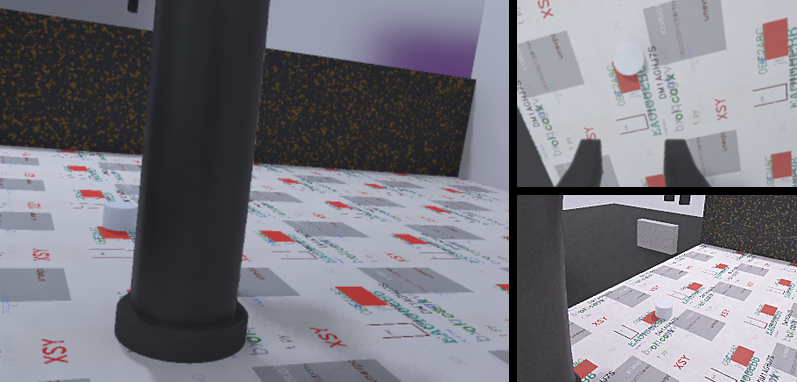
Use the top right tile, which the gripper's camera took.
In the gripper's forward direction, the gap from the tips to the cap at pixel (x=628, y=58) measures 0.205 metres.
